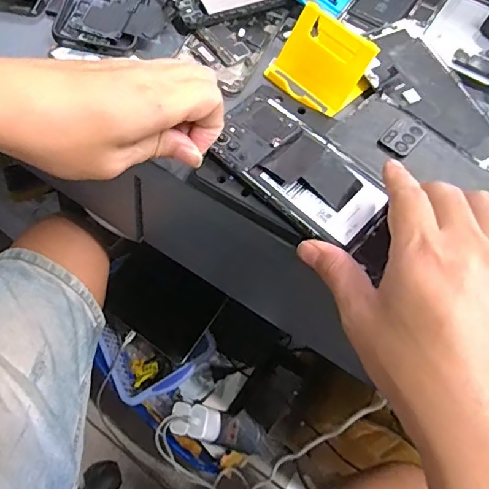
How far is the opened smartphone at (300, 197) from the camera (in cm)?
33.5
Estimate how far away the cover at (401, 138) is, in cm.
36.7
